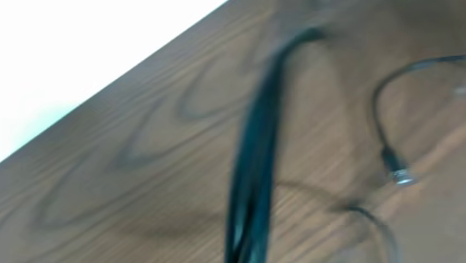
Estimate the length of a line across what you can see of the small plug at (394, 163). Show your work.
Physical size ≈ 4.7 cm
Opposite edges: (385, 147), (406, 184)
Size in the image = √((406 - 385)² + (184 - 147)²) = 43 px
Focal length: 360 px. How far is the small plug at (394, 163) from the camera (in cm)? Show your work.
Distance = focal length · physical size / size in the image = 360 · 4.7 / 43 = 39.3 cm
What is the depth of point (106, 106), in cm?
45.5
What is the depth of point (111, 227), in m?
0.393
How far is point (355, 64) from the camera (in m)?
0.450
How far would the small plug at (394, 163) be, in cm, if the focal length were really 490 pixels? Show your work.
Distance = focal length · physical size / size in the image = 490 · 4.7 / 43 = 53.6 cm
